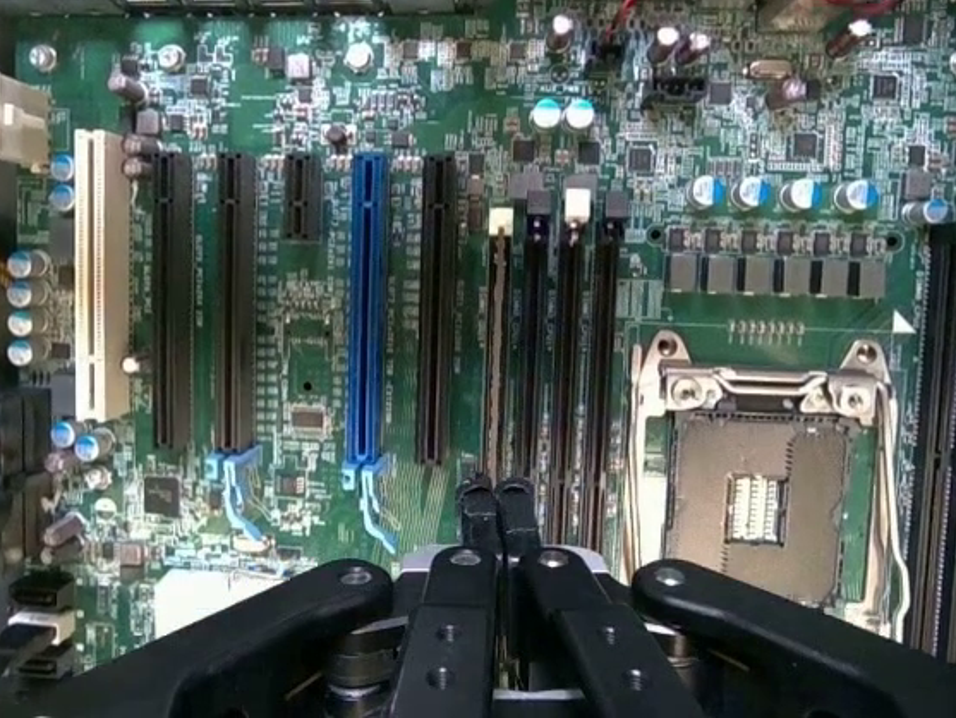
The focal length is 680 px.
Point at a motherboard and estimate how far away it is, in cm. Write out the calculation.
Location: (347, 263)
Endpoints: (14, 312), (927, 277)
Size in pixels = √((927 - 14)² + (312 - 277)²) = 914 px
Real size ≈ 26.8 cm
Depth = focal length · real size / size in pixels = 680 · 26.8 / 914 = 19.9 cm
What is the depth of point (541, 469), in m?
0.20
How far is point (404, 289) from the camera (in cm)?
20.3
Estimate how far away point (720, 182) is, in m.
0.18
